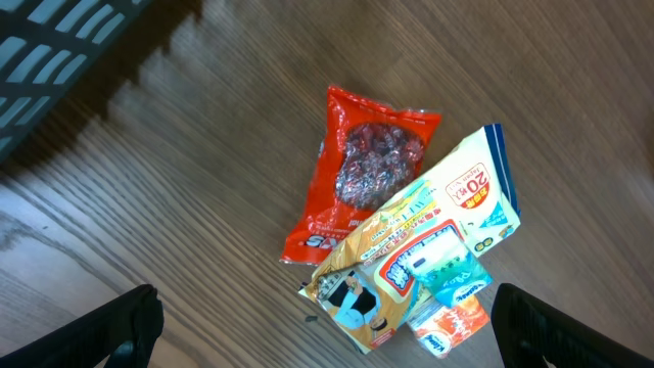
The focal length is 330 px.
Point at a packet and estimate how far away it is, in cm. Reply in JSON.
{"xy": [460, 200], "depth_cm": 28.2}
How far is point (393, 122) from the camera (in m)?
0.276
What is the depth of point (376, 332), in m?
0.315
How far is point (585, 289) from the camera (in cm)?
39.3
